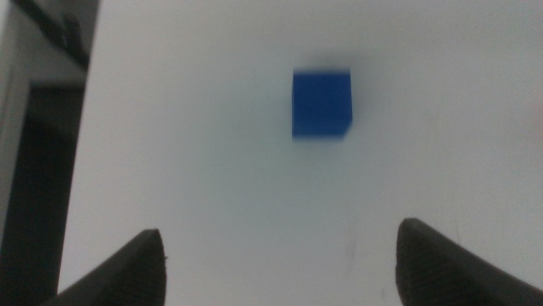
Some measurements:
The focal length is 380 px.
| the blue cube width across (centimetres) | 4.7 |
